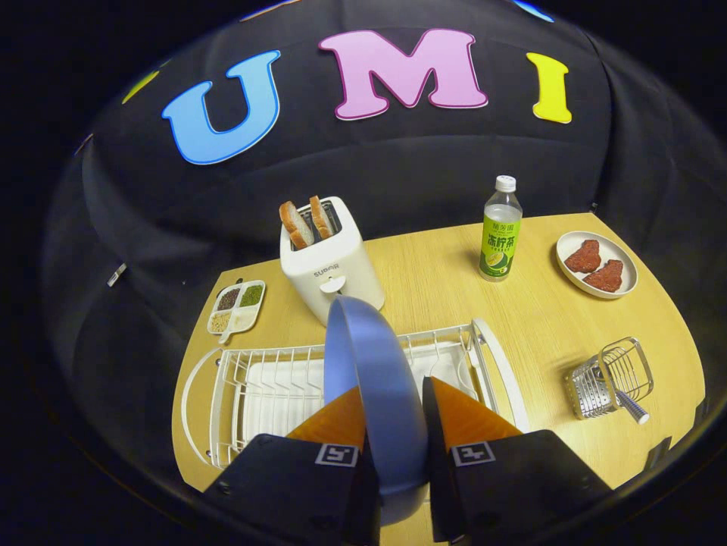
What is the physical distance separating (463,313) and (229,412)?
18.23 inches

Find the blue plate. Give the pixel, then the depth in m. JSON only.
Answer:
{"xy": [376, 379], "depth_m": 0.096}

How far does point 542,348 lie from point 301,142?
61.7 cm

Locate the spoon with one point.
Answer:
[630,407]

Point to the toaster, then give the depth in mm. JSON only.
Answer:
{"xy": [327, 265], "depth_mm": 314}

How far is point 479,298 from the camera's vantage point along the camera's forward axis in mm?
389

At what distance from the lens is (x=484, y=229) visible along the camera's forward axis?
1.165 feet

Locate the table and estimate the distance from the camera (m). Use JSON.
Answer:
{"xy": [444, 296], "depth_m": 0.413}

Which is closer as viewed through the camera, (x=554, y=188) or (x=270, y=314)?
(x=270, y=314)

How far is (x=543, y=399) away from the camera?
0.226 metres

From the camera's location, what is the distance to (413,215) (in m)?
0.603

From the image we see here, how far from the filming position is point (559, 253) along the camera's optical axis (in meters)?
0.380

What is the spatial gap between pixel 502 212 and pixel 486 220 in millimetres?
32

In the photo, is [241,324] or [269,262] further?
[269,262]

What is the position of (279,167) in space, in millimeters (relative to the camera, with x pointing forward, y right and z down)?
(472, -190, -260)

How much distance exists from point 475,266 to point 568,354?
0.851ft

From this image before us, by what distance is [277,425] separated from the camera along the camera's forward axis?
0.960ft

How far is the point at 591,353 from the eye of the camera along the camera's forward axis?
9.46 inches

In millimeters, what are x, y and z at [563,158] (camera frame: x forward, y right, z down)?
(481, 572, -412)

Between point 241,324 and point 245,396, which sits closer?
point 245,396

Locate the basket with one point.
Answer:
(611, 379)

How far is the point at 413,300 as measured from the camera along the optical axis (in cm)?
42.3
